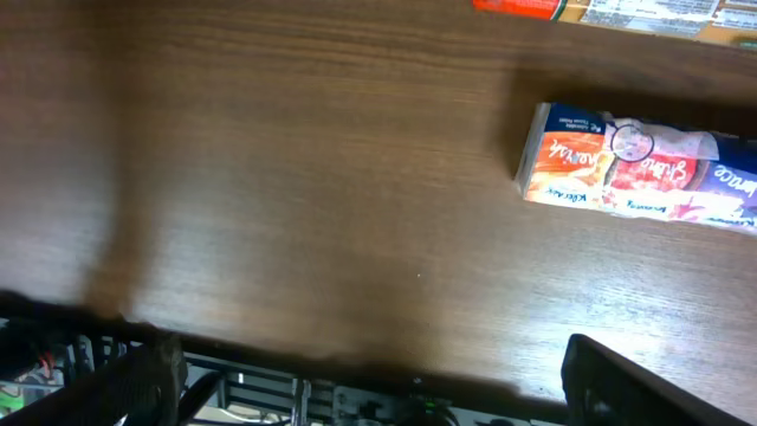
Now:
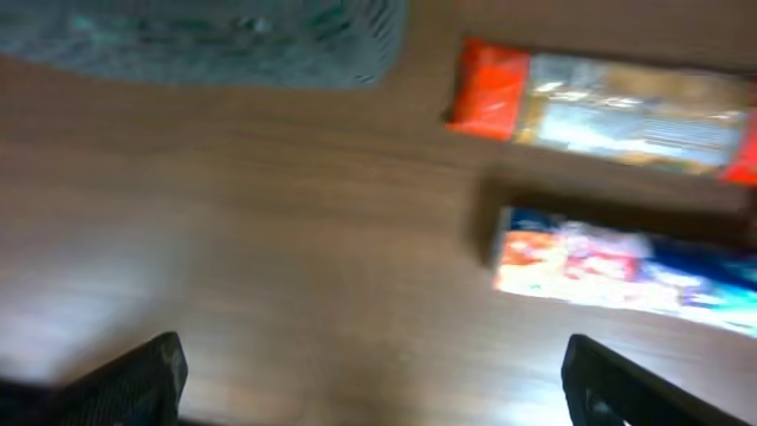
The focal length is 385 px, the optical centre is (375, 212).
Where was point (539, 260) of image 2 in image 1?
[582, 166]
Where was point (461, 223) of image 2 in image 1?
[488, 125]
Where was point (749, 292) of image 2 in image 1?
out of view
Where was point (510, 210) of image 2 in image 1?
[548, 107]
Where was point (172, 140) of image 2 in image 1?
[146, 33]
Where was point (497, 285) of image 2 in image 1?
[528, 195]
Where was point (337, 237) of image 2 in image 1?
[344, 144]
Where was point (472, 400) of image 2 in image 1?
[491, 317]
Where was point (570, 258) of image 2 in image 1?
[620, 162]
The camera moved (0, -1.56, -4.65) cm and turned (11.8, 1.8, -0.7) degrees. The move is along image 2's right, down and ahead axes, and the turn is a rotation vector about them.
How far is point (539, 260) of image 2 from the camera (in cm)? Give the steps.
Match in image 1: (582, 166)
Lens distortion: small
Without the rotation = (582, 166) rotated by (-11.8, -1.8, 0.7) degrees = (566, 248)
Parallax in x = 566 - 539 = 27 px
Pixels from centre = 566 - 375 = 191 px
Depth = (focal length * move right - pixels from centre * move ahead) / parallax = (385 * 0 - 191 * (-4.65)) / 27 = (0 - (-888.15)) / 27 = 888.15 / 27 = 32.9 cm
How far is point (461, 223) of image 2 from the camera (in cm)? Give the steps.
Match in image 1: (488, 125)
Lens distortion: small
Without the rotation = (488, 125) rotated by (-11.8, -1.8, 0.7) degrees = (473, 207)
Parallax in y = 207 - 223 = -16 px
Pixels from centre = 207 - 212 = -5 px
Depth = (focal length * move down - pixels from centre * move ahead) / parallax = (385 * (-1.56) - (-5) * (-4.65)) / (-16) = (-600.6 - 23.25) / (-16) = -623.85 / (-16) = 39.0 cm
